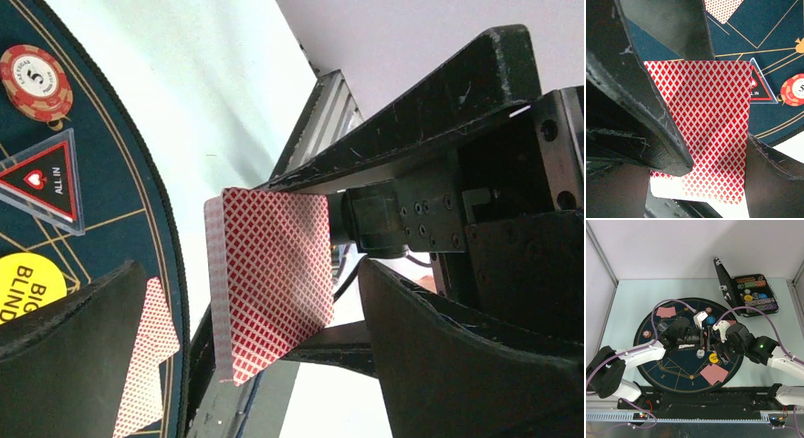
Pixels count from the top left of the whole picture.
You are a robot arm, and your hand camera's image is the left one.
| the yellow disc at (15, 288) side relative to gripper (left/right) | left |
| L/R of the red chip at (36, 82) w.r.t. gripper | left |
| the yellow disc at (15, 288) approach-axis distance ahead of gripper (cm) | 3.1 |
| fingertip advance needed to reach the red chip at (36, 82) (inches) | 5.7 |
